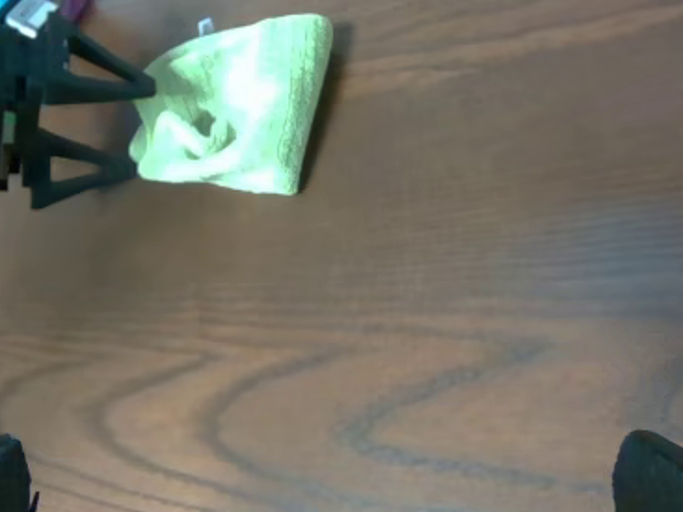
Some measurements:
(1) How far should I advance the hand so its fingertips are level with the cloth @ column 229, row 110?
Solution: About 36.5 centimeters
(2) is the cloth @ column 229, row 110 on the gripper's right side
Solution: Nope
